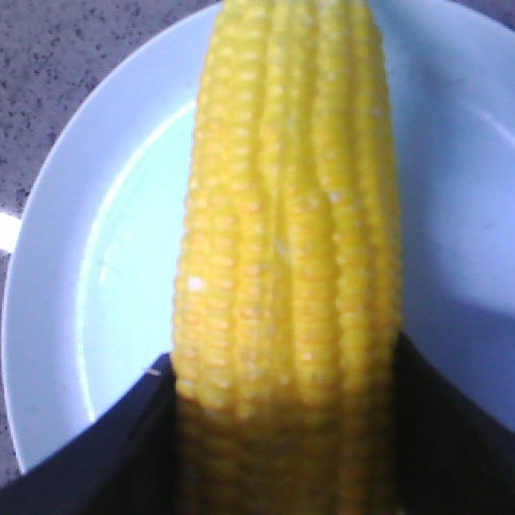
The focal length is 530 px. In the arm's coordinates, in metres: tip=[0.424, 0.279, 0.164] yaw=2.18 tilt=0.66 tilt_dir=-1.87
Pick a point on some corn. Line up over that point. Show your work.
Corn: pixel (287, 300)
Going straight down, the gripper lands at: (291, 390)
Offset right in the image ≈ 0.012 m
Offset up in the image ≈ 0.019 m
Image right, in the arm's axes = (cos(yaw), sin(yaw)) = (cos(2.18), sin(2.18)) = (-0.572, 0.820)
Image up, in the arm's axes = (-sin(yaw), cos(yaw)) = (-0.820, -0.572)
Move = offset right × image right + offset up × image up = 0.012 × (-0.572, 0.820) + 0.019 × (-0.820, -0.572) = (-0.022, -0.001) m
Goal = tip + move = (0.424, 0.279) + (-0.022, -0.001) = (0.402, 0.278) m
Distance to move = √((-0.022)² + (-0.001)²) = 0.022 m
Lined up to begin with (within 0.02 m)? 0.022 ≥ 0.02, so no
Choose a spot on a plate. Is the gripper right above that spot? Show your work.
Plate: pixel (511, 152)
Going straight down, the gripper lands at: (291, 390)
Offset right in the image ≈ 0.047 m
Offset up in the image ≈ 0.052 m
Image right, in the arm's axes = (cos(yaw), sin(yaw)) = (cos(2.18), sin(2.18)) = (-0.572, 0.820)
Image up, in the arm's axes = (-sin(yaw), cos(yaw)) = (-0.820, -0.572)
Move = offset right × image right + offset up × image up = 0.047 × (-0.572, 0.820) + 0.052 × (-0.820, -0.572) = (-0.070, 0.009) m
Goal = tip + move = (0.424, 0.279) + (-0.070, 0.009) = (0.354, 0.288) m
Distance to move = √((-0.070)² + 0.009²) = 0.071 m
Lined up (within 0.02 m)? 0.071 ≥ 0.02, so no
